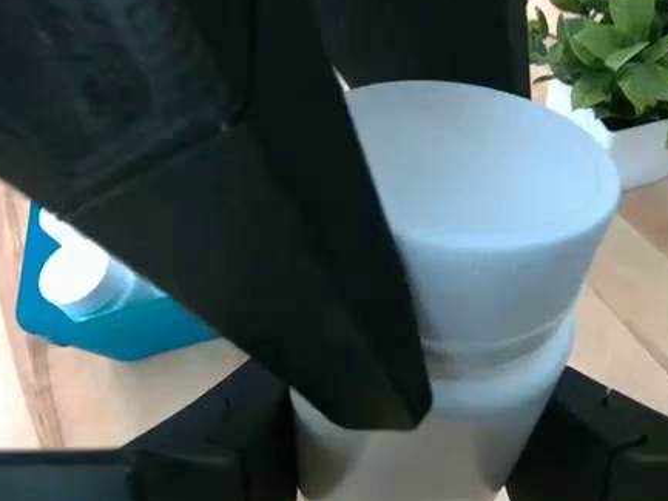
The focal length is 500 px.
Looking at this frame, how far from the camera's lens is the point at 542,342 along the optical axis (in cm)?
5.6

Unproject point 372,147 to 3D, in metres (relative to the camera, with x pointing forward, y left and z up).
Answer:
(0.056, -0.004, 0.012)

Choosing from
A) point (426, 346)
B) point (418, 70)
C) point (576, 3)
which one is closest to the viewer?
point (426, 346)

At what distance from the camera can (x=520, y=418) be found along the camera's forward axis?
0.060m

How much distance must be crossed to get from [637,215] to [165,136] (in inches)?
12.52

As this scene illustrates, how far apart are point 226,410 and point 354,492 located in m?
0.023

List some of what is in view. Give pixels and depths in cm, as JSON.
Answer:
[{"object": "white pill bottle", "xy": [477, 287], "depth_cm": 4.6}]

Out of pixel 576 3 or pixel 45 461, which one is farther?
pixel 576 3

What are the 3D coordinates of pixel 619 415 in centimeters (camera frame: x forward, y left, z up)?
(6.4, -3.8, -2.2)

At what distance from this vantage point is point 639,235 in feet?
0.921

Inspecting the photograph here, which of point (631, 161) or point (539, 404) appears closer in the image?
point (539, 404)

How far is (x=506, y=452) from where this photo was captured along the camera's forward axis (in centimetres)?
6.7

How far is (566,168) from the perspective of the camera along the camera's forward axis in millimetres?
53

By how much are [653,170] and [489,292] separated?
11.43 inches

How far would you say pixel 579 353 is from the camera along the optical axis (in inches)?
9.98

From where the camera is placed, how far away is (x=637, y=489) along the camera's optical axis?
0.054 metres

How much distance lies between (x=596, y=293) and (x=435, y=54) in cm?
23.7

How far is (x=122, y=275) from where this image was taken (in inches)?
9.85
